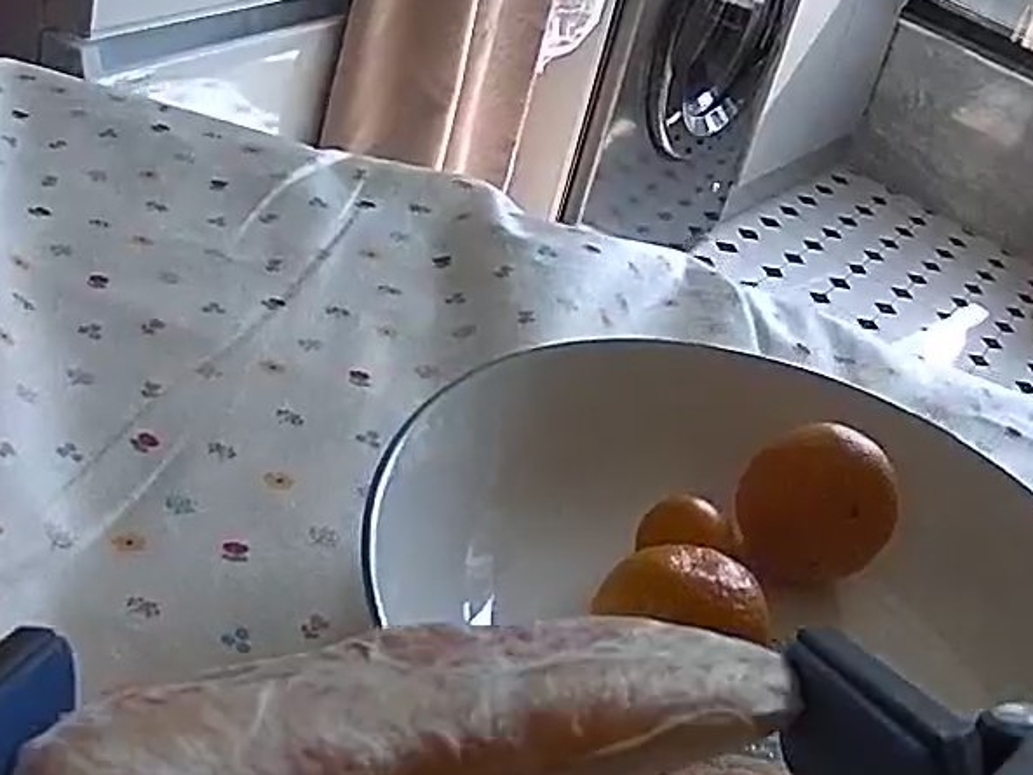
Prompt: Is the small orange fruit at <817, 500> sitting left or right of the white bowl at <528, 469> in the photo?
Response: right

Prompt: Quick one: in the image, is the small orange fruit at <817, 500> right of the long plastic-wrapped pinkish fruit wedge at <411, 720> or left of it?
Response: right

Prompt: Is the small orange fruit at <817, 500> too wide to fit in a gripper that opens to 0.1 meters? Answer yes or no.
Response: no

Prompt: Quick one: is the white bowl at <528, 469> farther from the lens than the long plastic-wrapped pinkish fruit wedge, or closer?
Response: farther

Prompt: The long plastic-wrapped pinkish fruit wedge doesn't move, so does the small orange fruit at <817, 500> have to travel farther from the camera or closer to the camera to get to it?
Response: closer

